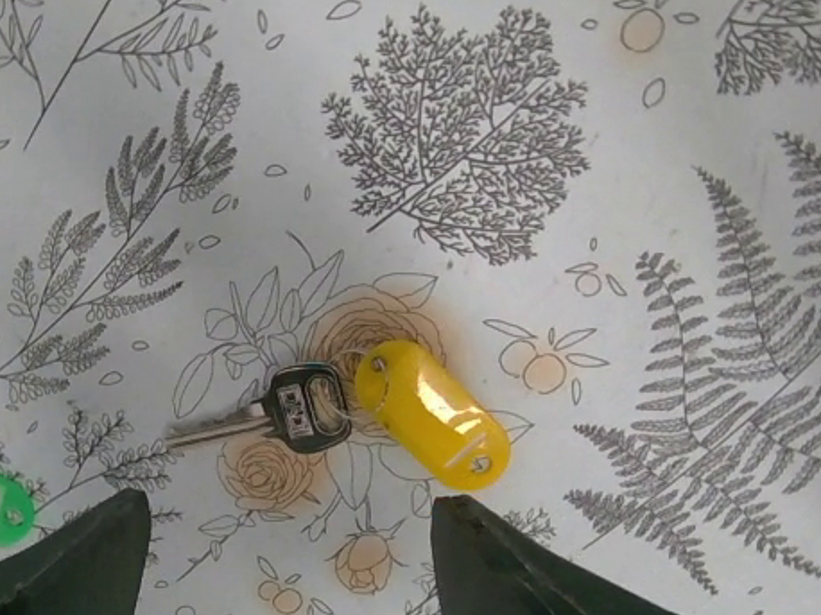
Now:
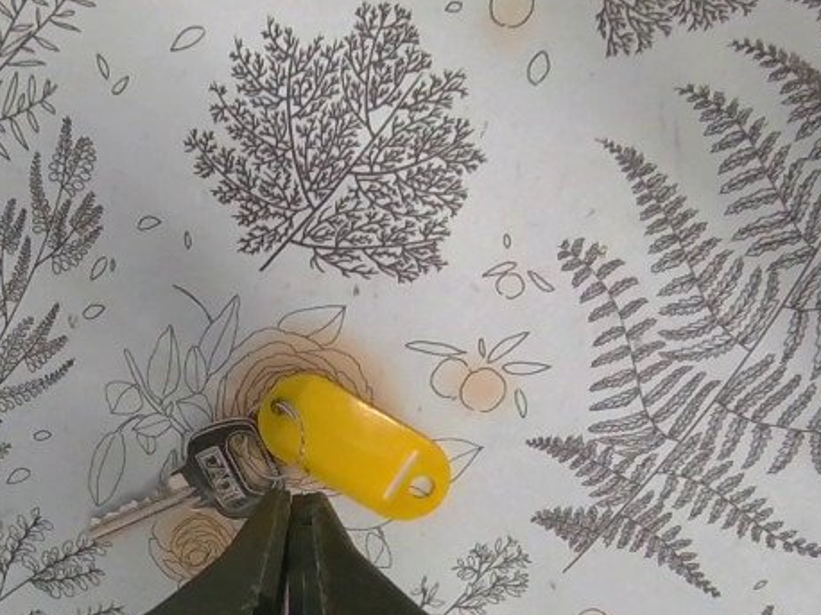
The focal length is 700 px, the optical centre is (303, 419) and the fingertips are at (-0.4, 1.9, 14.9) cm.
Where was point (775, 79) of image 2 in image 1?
out of view
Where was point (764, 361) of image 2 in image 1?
[800, 391]
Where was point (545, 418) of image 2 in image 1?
[595, 408]
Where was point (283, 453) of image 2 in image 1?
[366, 404]
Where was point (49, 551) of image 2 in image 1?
[125, 451]
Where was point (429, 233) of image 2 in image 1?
[525, 225]
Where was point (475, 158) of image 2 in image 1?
[581, 165]
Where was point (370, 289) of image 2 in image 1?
[462, 266]
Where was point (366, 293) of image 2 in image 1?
[458, 268]
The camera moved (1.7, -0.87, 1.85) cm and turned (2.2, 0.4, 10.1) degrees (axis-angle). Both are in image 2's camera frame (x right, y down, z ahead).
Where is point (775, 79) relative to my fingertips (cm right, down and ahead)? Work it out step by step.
Same point in image 1: out of view, so can't triangulate
Depth ~ 14.2 cm
Right of the camera ~ 9.7 cm
Down from the camera ~ -7.0 cm
Offset = (right, down, depth) - fingertips = (9.7, -7.0, 14.2) - (-0.4, 1.9, 14.9) = (10.1, -8.9, -0.7) cm
Between the fingers? no
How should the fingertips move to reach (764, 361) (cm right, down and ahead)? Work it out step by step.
Same point in image 1: (800, 391)
Lens distortion: small
Without the rotation = (800, 391) rotated by (-2.2, -0.4, -10.1) degrees = (781, 332)
Shift in y = 332 - 361 = -29 px
Pixels from centre = 332 - 419 = -87 px
Depth = (focal length * move down - pixels from centre * move ahead) / shift = (700 * (-0.87) - (-87) * 1.85) / (-29) = (-609 - (-160.95)) / (-29) = -448.05 / (-29) = 15.5 cm
Right of the camera ~ 10.4 cm
Down from the camera ~ -1.3 cm
Offset = (right, down, depth) - fingertips = (10.4, -1.3, 15.5) - (-0.4, 1.9, 14.9) = (10.8, -3.2, 0.6) cm
Between the fingers? no
